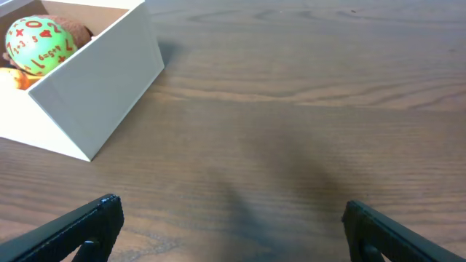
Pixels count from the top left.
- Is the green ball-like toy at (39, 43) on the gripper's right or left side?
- Looks like left.
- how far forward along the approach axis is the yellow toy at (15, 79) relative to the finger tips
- 16.1 centimeters forward.
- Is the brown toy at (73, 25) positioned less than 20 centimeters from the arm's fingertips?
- No
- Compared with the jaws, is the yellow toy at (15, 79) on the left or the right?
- I'd say left.
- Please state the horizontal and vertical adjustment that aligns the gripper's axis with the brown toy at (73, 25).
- Shift 22.1 centimeters left and 6.8 centimeters up.
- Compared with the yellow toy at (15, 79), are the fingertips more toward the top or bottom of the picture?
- The fingertips are closer to the bottom edge than the yellow toy at (15, 79).
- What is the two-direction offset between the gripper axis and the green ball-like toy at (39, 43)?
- Move 20.5 centimeters left and 5.2 centimeters up.
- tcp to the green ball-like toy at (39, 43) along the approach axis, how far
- 19.2 centimeters.
